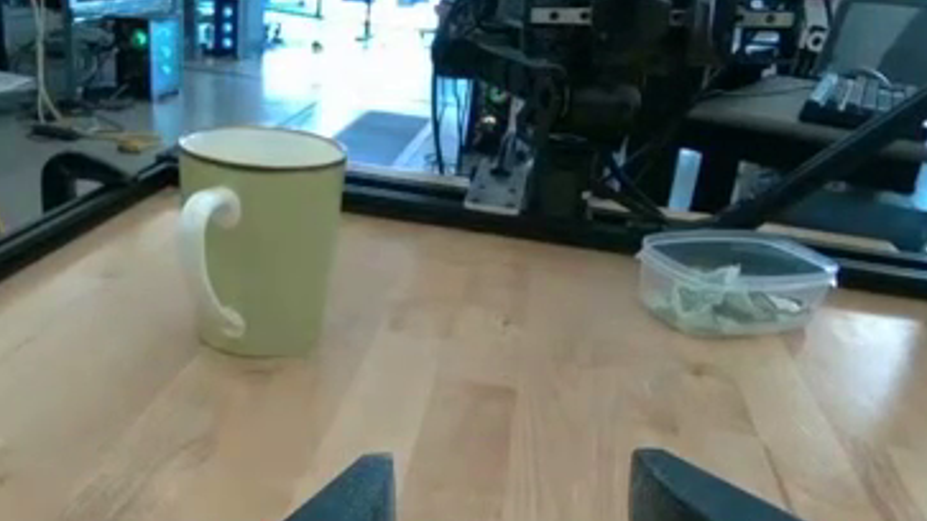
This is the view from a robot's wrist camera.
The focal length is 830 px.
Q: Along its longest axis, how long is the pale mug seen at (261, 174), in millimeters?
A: 135 millimeters
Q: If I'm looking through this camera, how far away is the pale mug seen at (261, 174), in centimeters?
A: 43.4 centimeters
